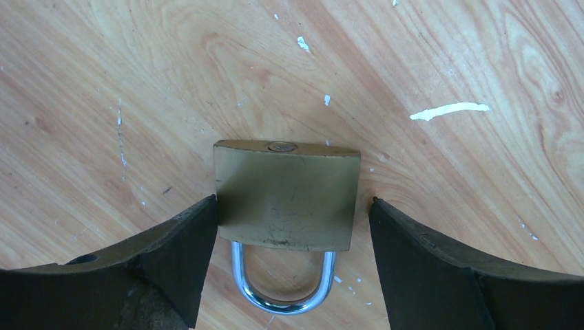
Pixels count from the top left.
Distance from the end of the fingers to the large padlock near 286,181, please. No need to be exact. ~2 centimetres
